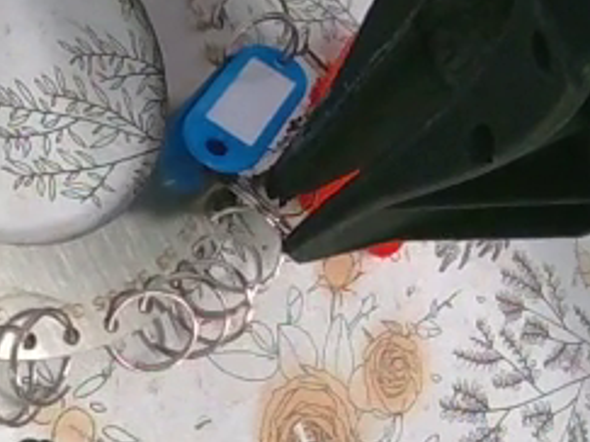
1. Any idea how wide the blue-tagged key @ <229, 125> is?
0.9 in
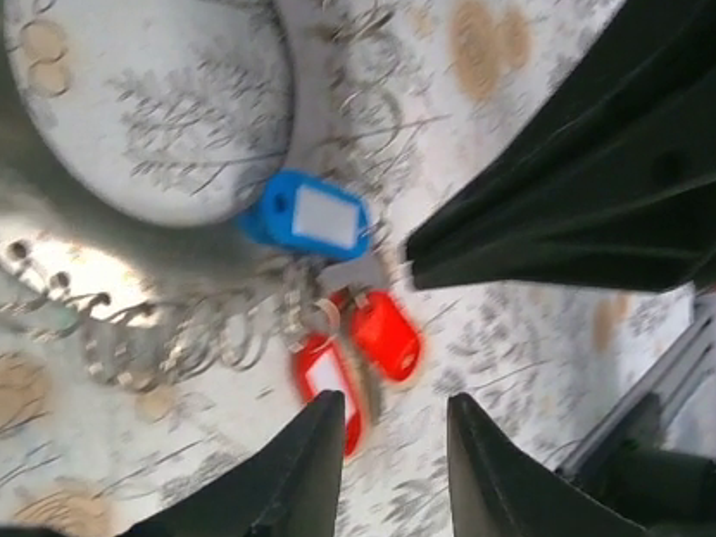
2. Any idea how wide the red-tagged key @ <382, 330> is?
0.8 in
